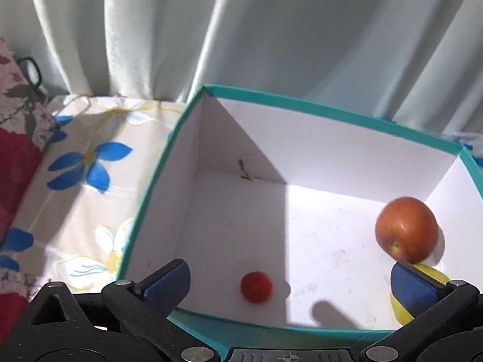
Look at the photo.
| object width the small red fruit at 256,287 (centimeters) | 2.8 |
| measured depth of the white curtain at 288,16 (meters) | 0.363 |
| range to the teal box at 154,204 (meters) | 0.188 |
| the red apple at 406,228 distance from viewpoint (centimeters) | 27.5 |
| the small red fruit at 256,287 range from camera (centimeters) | 25.5 |
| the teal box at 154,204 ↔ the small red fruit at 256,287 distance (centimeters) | 11.5 |
